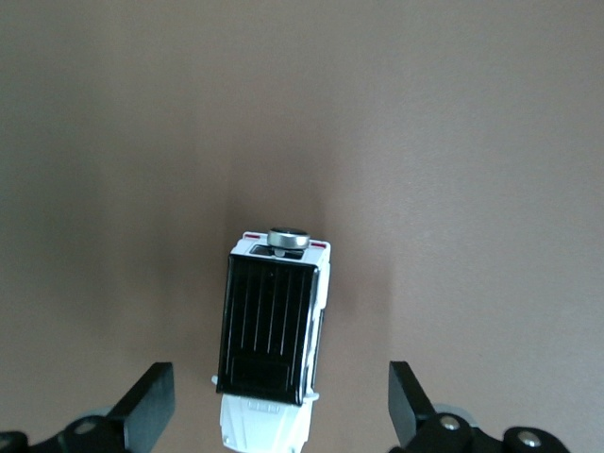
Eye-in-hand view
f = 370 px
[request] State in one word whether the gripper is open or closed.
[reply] Open
[request] What's the depth of pixel x=115, y=71 in this frame?
[reply] That's 8.5 inches.
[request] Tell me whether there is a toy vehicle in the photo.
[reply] Yes, there is.
[request] How much distance separates the camera from the jeep @ x=274, y=345?
[reply] Maybe 6.7 inches.
[request] Camera distance of pixel x=505, y=360?
[reply] 8.4 inches from the camera.
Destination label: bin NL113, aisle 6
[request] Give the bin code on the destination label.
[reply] The bin code is NL113.
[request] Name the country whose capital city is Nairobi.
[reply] Kenya
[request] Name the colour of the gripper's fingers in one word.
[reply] Black
